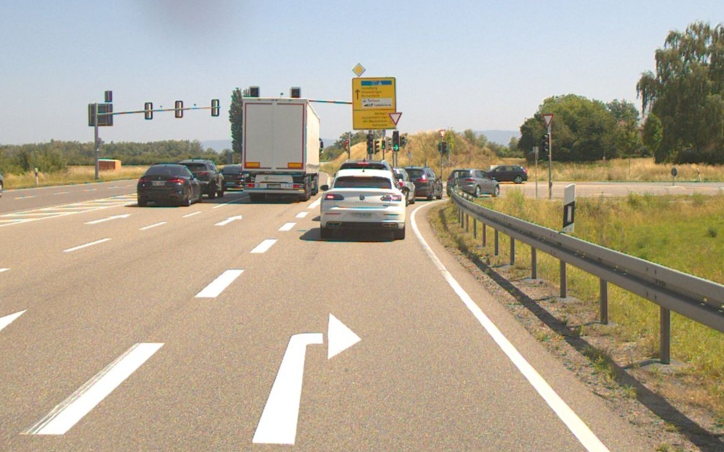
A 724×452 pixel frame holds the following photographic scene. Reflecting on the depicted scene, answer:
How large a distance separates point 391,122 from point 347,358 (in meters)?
52.5

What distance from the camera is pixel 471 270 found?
597 inches

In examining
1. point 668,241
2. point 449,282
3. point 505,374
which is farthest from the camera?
point 668,241

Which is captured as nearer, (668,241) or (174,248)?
(174,248)

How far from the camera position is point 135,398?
666 cm

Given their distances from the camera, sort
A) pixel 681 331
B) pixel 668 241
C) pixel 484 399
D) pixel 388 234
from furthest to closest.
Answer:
pixel 668 241
pixel 388 234
pixel 681 331
pixel 484 399

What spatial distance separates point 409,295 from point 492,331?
2574mm

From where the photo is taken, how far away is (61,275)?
13925 millimetres

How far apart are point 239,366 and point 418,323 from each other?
2663 millimetres

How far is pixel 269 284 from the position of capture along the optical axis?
13056 mm

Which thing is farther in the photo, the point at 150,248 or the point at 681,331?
the point at 150,248

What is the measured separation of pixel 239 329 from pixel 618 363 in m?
3.55

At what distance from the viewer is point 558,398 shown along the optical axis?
22.4 feet

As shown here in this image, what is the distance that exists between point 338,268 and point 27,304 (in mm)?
5209

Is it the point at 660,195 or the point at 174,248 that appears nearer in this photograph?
the point at 174,248

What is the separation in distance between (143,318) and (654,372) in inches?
197

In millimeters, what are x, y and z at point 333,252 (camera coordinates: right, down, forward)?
(-514, 448, 17841)

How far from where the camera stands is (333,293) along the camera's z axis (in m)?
12.0

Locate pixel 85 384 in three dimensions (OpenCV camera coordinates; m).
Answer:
(-1.92, 1.05, 6.99)

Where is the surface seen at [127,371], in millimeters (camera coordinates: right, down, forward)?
(-1727, 1021, 7408)

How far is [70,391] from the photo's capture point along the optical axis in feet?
22.3

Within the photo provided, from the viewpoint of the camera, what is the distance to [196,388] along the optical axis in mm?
6851

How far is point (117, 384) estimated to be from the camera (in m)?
6.99
